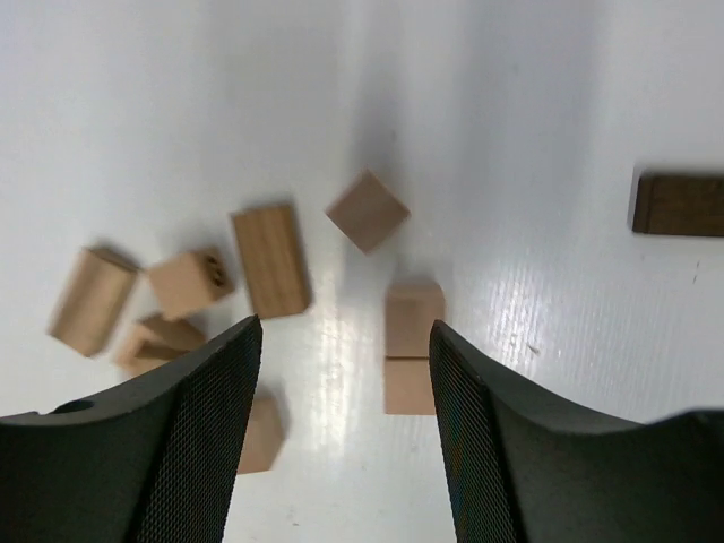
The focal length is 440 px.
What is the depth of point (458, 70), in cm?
22.2
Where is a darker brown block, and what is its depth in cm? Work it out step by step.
Pixel: (189, 282)
Edges: (157, 295), (224, 269)
Span in the image = √((224 − 157)² + (295 − 269)²) = 72 px
Real span ≈ 3.7 cm
Depth = focal length × real span ÷ span in the image = 440 × 3.7 ÷ 72 = 22.6 cm
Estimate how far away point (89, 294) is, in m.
0.250
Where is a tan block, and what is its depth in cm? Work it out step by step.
Pixel: (368, 212)
Edges: (345, 235), (389, 191)
Span in the image = √((389 − 345)² + (235 − 191)²) = 62 px
Real span ≈ 2.9 cm
Depth = focal length × real span ÷ span in the image = 440 × 2.9 ÷ 62 = 20.6 cm
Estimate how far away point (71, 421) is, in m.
0.062
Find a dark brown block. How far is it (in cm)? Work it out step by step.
Pixel: (677, 204)
Edges: (678, 234), (679, 174)
Span in the image = √((679 − 678)² + (234 − 174)²) = 60 px
Real span ≈ 2.8 cm
Depth = focal length × real span ÷ span in the image = 440 × 2.8 ÷ 60 = 20.5 cm
